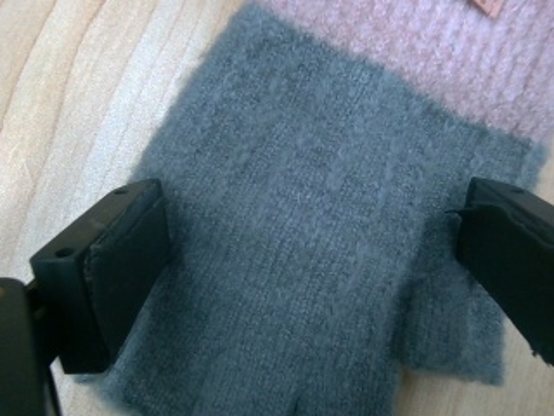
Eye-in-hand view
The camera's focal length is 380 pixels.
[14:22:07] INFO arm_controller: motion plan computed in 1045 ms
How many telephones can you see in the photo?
There are no telephones in the photo.
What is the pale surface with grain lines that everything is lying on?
A wooden surface, like a tabletop
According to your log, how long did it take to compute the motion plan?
The motion plan took 1045 ms to compute.
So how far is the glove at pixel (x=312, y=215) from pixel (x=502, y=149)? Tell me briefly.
About 58 millimeters, straight-line.
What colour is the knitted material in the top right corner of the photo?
The knitted material in the top right corner is pink.
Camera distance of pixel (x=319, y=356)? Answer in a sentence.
Its depth is about 94 millimeters.
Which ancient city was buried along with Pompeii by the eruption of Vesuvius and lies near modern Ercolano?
Herculaneum
